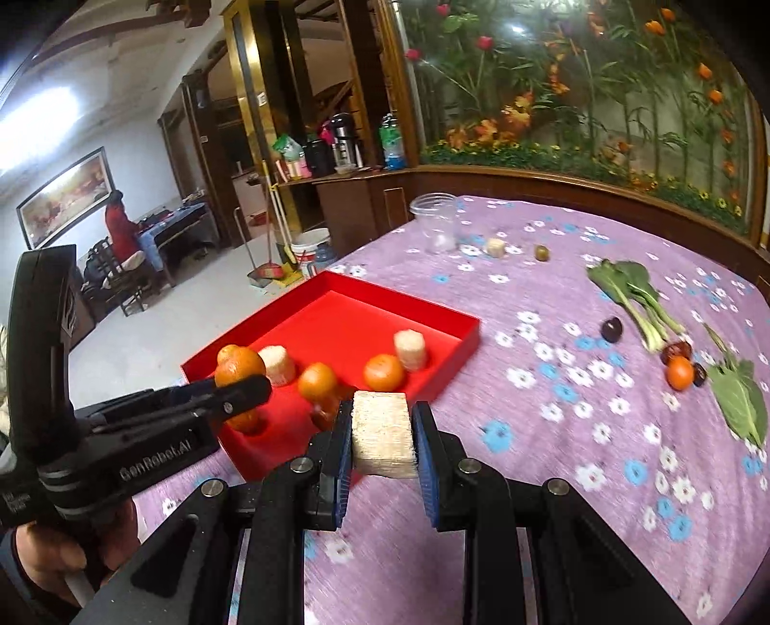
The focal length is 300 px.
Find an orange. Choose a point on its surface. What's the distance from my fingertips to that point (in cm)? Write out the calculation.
Where the fingertips would meet: at (383, 413), depth ≈ 12.9 cm
Orange: at (383, 372), depth ≈ 24.4 cm
Ahead = object depth - fingertip depth = 24.4 - 12.9 = 11.5 cm
Right of the fingertips ≈ 0.1 cm
Down from the fingertips ≈ -0.3 cm
Straight-line distance = sqrt(ahead^2 + right^2 + down^2) = sqrt(11.5^2 + 0.1^2 + (-0.3)^2) = 11.5 cm
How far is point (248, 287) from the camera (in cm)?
230.4
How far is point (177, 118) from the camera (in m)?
2.752
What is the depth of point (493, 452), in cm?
19.4
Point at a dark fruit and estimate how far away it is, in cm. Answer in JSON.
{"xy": [610, 331], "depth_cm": 24.1}
